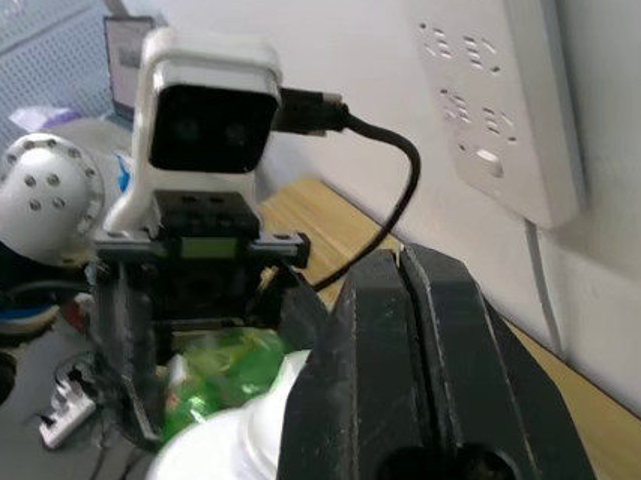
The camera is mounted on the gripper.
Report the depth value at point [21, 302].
12.9 in
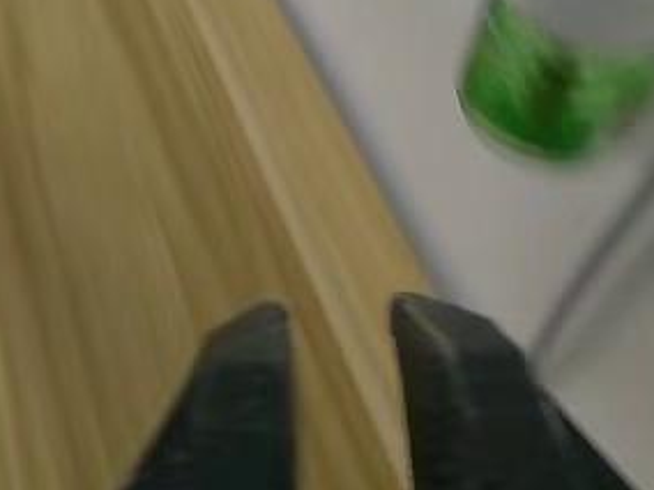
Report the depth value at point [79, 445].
13.4 in
